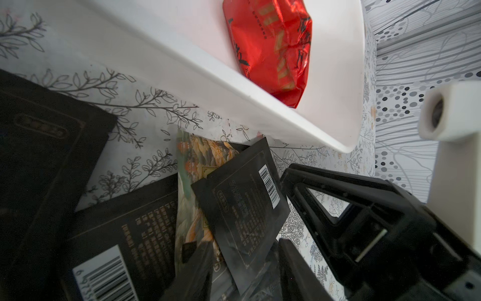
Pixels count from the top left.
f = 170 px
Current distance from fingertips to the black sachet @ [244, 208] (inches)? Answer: roughly 1.3 in
